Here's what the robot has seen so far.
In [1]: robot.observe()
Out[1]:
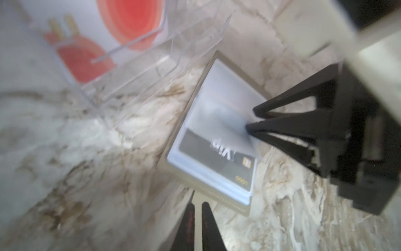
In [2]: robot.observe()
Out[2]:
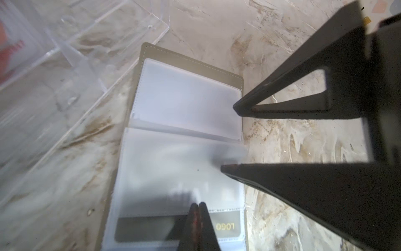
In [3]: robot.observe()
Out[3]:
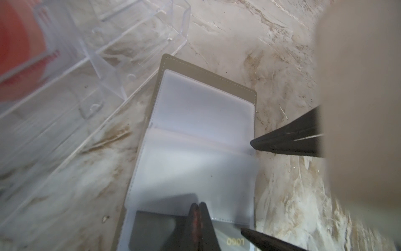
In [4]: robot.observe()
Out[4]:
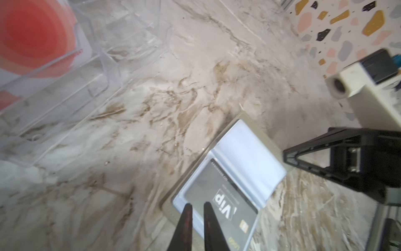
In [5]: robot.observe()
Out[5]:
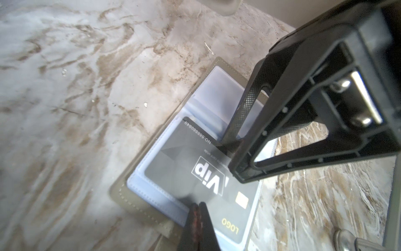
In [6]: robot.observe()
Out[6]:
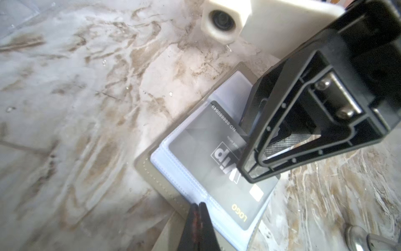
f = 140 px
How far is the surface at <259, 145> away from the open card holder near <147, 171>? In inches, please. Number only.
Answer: 3
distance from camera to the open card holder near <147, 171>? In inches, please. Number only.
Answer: 4
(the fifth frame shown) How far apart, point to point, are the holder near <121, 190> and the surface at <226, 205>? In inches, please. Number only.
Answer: 3
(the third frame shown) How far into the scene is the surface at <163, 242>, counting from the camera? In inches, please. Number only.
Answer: 3
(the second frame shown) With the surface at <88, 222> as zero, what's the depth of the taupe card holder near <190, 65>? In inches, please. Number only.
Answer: 2
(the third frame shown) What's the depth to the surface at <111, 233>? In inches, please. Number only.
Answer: 3
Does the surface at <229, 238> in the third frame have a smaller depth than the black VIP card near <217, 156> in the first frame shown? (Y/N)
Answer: Y
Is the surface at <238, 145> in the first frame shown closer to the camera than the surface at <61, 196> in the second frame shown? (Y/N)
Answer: N
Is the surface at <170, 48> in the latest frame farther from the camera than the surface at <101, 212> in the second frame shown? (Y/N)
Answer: Y
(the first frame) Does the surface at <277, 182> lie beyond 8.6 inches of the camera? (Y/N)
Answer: N
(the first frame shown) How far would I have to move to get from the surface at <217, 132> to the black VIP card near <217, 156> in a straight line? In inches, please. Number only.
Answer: 1
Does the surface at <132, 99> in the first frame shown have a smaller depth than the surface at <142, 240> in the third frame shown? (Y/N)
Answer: N
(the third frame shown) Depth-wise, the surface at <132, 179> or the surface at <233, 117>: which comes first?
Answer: surface at <132, 179>
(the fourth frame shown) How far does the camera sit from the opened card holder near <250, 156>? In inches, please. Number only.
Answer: 7
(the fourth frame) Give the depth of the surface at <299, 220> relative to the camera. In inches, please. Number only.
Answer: 8
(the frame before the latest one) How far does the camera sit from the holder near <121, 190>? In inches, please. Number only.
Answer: 4
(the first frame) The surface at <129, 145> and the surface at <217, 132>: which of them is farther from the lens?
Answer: surface at <217, 132>
